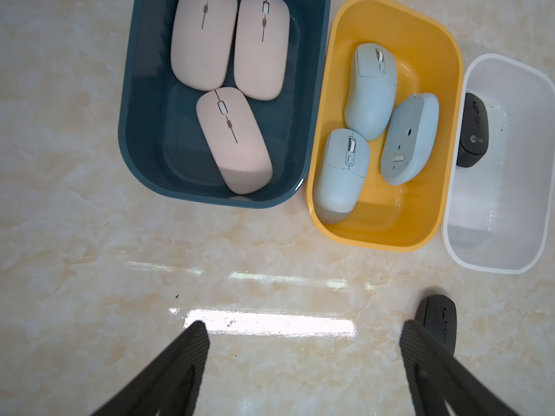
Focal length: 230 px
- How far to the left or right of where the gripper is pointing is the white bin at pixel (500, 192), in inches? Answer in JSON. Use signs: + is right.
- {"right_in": 11.7}
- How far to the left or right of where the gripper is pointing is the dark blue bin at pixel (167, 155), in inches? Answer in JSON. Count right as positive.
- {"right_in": -5.9}
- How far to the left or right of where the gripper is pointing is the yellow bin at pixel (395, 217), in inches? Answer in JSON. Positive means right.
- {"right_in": 4.8}
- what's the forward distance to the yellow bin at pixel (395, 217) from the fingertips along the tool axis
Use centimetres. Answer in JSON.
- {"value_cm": 21.4}
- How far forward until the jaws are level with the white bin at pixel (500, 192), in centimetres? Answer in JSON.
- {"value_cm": 26.5}
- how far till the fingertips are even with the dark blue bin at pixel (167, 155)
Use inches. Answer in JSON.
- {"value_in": 7.3}
